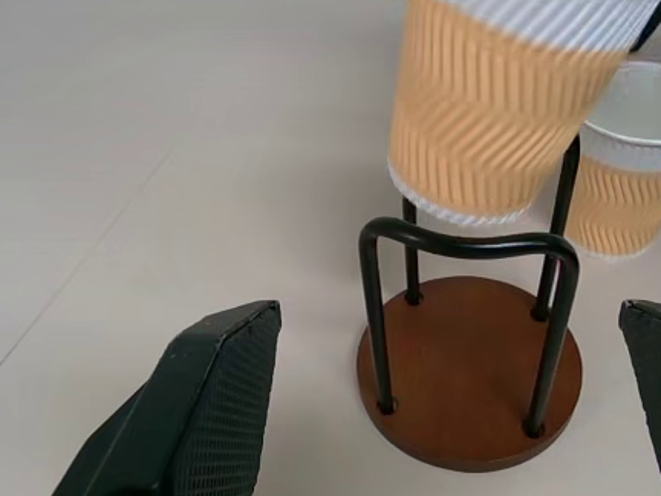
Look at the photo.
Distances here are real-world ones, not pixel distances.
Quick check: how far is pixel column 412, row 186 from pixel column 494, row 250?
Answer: Going straight from pixel column 412, row 186 to pixel column 494, row 250 covers 50 mm.
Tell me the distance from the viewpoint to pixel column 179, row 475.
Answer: The depth of pixel column 179, row 475 is 63 mm.
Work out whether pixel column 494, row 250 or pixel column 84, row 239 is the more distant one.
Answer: Ranking pixel column 494, row 250 and pixel column 84, row 239 by depth, the farther comes out as pixel column 84, row 239.
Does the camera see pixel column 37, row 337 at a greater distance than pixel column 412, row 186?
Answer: yes
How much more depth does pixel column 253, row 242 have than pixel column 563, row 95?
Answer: The depth offset of pixel column 253, row 242 relative to pixel column 563, row 95 is 189 mm.
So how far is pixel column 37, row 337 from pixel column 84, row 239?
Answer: The distance separating pixel column 37, row 337 and pixel column 84, row 239 is roughly 73 mm.
